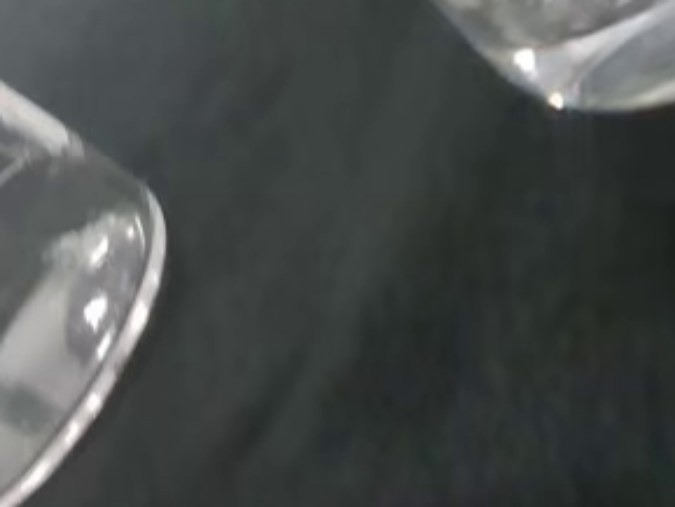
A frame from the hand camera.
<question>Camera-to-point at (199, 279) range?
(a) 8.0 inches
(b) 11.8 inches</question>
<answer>a</answer>
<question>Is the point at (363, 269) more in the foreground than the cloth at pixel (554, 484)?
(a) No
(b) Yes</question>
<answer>a</answer>
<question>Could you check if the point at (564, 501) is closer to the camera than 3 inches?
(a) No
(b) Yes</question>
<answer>a</answer>
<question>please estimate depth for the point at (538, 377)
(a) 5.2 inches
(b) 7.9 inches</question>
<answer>a</answer>
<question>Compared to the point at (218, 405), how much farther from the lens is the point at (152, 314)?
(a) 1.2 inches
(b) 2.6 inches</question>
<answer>a</answer>
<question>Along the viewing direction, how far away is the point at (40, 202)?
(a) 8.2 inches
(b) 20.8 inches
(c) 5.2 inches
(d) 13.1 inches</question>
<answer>a</answer>
